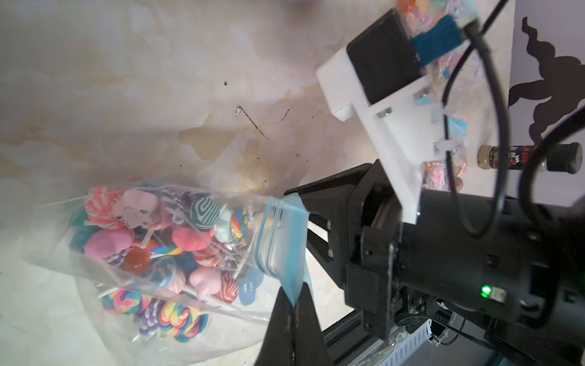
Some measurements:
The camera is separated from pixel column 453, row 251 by 4.3 inches.
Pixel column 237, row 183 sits 7.0 inches from the camera.
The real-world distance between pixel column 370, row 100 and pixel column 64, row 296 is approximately 8.3 inches.
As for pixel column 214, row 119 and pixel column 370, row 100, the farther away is pixel column 214, row 119.
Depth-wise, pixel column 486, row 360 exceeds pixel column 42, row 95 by 15.9 inches.
